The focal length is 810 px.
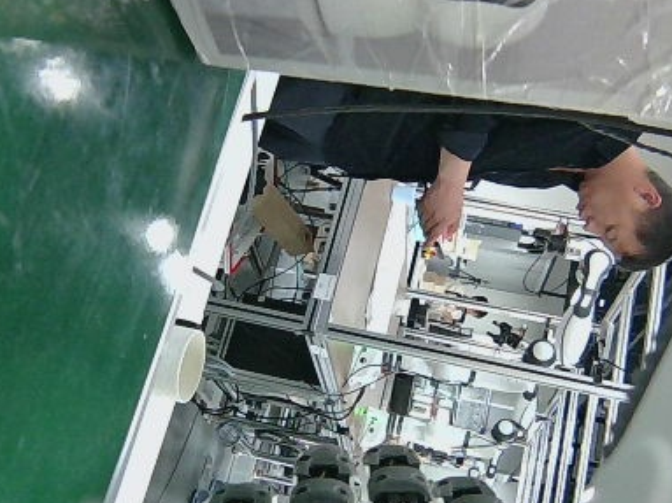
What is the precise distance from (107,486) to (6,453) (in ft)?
0.23

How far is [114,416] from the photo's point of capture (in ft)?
0.85

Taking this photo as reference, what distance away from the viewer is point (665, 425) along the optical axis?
9.6cm

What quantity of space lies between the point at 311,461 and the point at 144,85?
0.395 ft

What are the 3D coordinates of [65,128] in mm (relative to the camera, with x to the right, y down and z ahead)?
(-67, -31, 206)

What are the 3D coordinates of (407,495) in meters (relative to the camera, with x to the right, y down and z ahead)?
(0.021, 0.070, 0.228)

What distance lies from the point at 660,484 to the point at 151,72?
19.8 cm

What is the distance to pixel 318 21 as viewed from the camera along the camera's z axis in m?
0.26

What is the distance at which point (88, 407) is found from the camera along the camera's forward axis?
0.794 feet

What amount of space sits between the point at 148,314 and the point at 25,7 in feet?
0.39

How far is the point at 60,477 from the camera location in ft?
0.76

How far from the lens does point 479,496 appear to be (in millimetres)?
231

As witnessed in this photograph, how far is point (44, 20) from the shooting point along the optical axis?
0.629 ft

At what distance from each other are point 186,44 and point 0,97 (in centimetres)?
9.4

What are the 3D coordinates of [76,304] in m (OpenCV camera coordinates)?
(-0.072, 0.015, 0.226)

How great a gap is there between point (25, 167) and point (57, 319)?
4.6 centimetres

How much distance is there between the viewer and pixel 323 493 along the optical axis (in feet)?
0.69

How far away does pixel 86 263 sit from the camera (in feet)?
0.75
